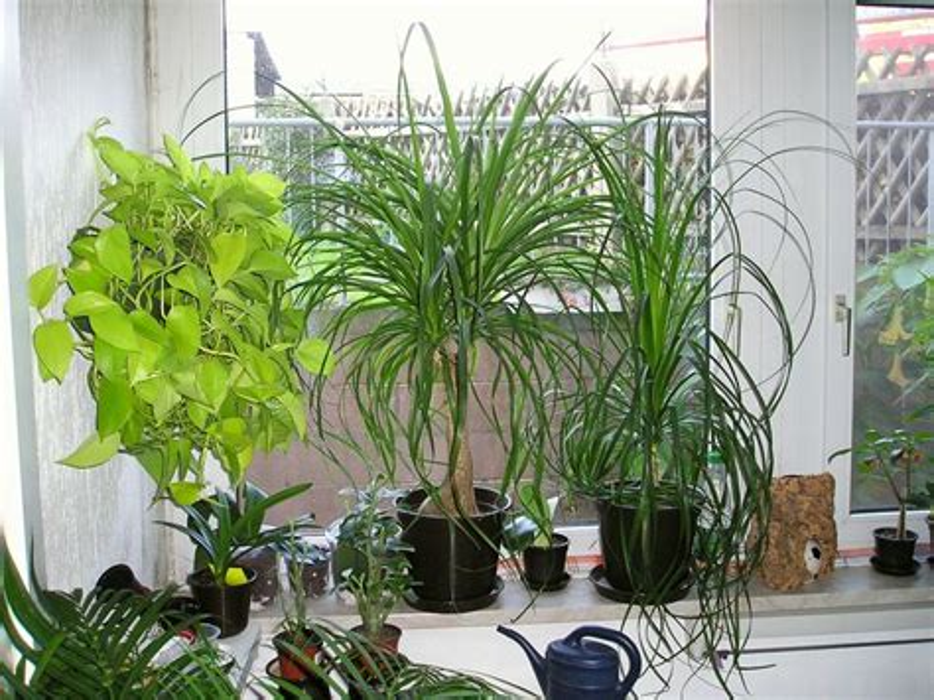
Q: distance between the cork piece at (800, 533) and the plant saucer at (633, 596)?
0.44m
Need to know how long the black plant pot with saucer at (454, 553) is before moving on.
0.23m
Before I go further, how long is the potted houseplant at (446, 304)?
0.99m
If you measured the cork piece with a tape, what would you get along its longest side?
0.23m
